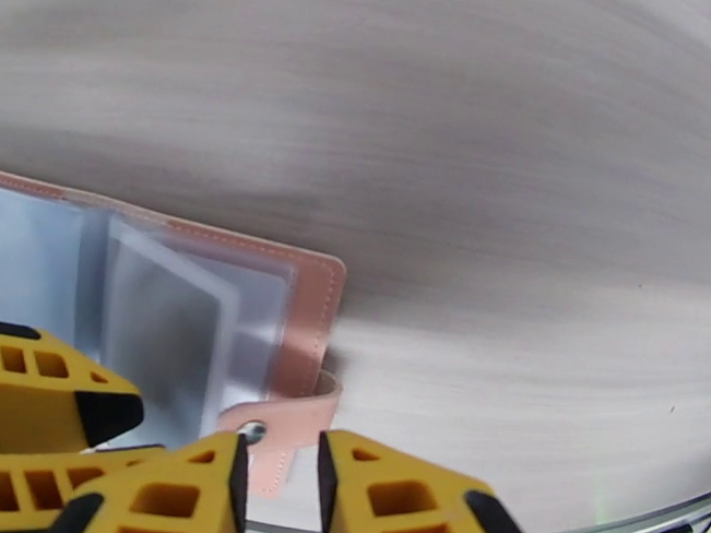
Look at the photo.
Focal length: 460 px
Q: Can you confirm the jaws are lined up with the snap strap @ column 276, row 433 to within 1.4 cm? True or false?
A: false
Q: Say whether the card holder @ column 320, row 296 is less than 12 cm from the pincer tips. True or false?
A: true
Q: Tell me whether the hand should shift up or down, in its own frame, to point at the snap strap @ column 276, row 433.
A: down
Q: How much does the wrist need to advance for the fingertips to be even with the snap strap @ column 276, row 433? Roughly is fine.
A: about 3 cm
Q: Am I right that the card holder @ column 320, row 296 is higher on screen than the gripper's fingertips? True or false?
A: true
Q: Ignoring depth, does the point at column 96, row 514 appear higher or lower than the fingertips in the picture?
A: lower
